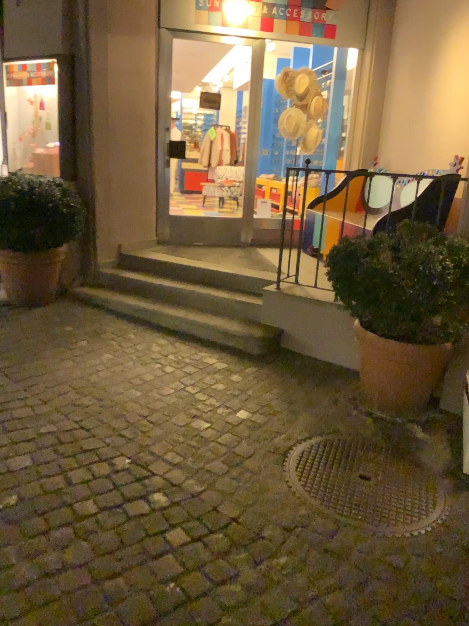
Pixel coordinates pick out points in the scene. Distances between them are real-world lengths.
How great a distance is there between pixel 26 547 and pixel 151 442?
793 mm

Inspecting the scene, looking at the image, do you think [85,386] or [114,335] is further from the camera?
[114,335]

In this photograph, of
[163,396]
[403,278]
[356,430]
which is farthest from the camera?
[163,396]

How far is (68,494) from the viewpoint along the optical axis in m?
2.06

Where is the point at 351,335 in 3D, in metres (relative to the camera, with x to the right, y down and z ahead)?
(0.66, 0.16, 2.91)

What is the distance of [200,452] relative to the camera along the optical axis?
8.03 feet

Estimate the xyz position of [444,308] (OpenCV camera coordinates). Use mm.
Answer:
(1047, 10, 2584)

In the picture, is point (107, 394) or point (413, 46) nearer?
point (107, 394)

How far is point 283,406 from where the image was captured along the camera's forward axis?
2.95 meters

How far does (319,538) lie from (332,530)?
0.07 meters

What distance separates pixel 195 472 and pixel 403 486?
0.93 m

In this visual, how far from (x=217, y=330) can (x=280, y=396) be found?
0.93 m

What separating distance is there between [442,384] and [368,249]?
861mm

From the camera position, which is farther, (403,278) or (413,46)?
(413,46)

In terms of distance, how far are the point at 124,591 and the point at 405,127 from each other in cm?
456

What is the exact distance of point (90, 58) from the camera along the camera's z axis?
427 centimetres

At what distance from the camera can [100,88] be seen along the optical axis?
4.42m

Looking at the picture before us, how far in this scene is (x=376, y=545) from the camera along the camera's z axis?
1.96 m

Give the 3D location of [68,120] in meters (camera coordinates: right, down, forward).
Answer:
(-1.35, -1.52, 4.25)

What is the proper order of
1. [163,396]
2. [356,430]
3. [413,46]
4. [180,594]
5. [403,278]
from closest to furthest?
[180,594]
[403,278]
[356,430]
[163,396]
[413,46]

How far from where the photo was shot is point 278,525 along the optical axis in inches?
79.4

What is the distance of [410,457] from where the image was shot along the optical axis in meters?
2.55

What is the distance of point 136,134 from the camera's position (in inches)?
186
